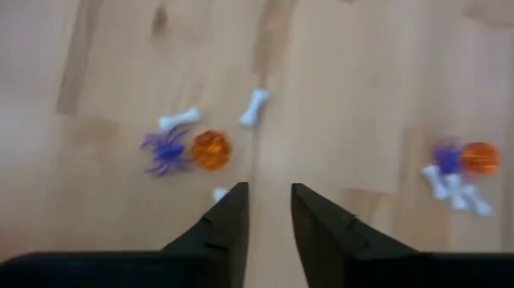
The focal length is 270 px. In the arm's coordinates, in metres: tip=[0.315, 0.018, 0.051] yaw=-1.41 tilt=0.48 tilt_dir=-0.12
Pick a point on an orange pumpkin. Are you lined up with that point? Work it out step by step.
Orange pumpkin: pixel (211, 151)
Going straight down, the gripper lands at: (249, 189)
Offset right in the picture ≈ -0.024 m
Offset up in the picture ≈ 0.023 m
Picture right, in the arm's axes = (cos(yaw), sin(yaw)) = (cos(-1.41), sin(-1.41)) = (0.160, -0.987)
Picture up, in the arm's axes = (-sin(yaw), cos(yaw)) = (0.987, 0.160)
Move = offset right · picture right + offset up · picture up = -0.024 · (0.160, -0.987) + 0.023 · (0.987, 0.160) = (0.019, 0.027) m
New position = tip + move = (0.315, 0.018) + (0.019, 0.027) = (0.334, 0.045) m
Length of the move = √(0.019² + 0.027²) = 0.033 m
Lined up (within 0.02 m)? 0.033 ≥ 0.02, so no
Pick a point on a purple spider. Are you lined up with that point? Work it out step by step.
Purple spider: pixel (166, 151)
Going straight down, the gripper lands at: (249, 189)
Offset right in the picture ≈ -0.049 m
Offset up in the picture ≈ 0.023 m
Picture right, in the arm's axes = (cos(yaw), sin(yaw)) = (cos(-1.41), sin(-1.41)) = (0.160, -0.987)
Picture up, in the arm's axes = (-sin(yaw), cos(yaw)) = (0.987, 0.160)
Move = offset right · picture right + offset up · picture up = -0.049 · (0.160, -0.987) + 0.023 · (0.987, 0.160) = (0.015, 0.052) m
New position = tip + move = (0.315, 0.018) + (0.015, 0.052) = (0.330, 0.070) m
Length of the move = √(0.015² + 0.052²) = 0.054 m
Lined up (within 0.02 m)? 0.054 ≥ 0.02, so no
